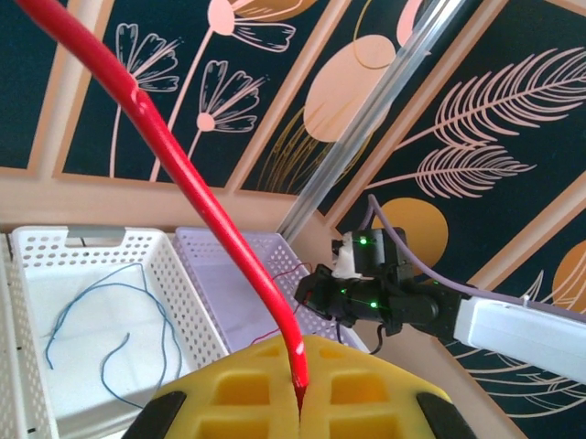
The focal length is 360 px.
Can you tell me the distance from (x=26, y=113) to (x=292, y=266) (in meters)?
0.515

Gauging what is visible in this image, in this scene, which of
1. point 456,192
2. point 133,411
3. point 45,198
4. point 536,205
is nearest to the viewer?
point 133,411

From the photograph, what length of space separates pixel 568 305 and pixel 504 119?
35.6 centimetres

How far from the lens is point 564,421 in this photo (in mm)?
623

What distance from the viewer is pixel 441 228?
76.3cm

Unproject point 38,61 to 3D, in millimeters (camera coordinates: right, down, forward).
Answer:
(-297, -188, 422)

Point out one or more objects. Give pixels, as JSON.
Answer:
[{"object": "red cable", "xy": [183, 174]}]

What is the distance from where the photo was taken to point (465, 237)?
2.405ft

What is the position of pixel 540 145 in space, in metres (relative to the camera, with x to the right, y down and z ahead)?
(0.451, -0.137, 0.648)

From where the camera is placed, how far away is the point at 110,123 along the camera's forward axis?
524 millimetres

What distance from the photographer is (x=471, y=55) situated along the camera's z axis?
0.723m

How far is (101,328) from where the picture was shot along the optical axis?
19.58 inches

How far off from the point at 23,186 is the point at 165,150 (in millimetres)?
586

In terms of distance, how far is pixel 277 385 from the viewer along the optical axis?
2.65 inches

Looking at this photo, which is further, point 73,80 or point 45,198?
point 45,198

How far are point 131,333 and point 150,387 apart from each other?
8.5cm

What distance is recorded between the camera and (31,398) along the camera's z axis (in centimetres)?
37.0

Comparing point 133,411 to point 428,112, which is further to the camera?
point 428,112
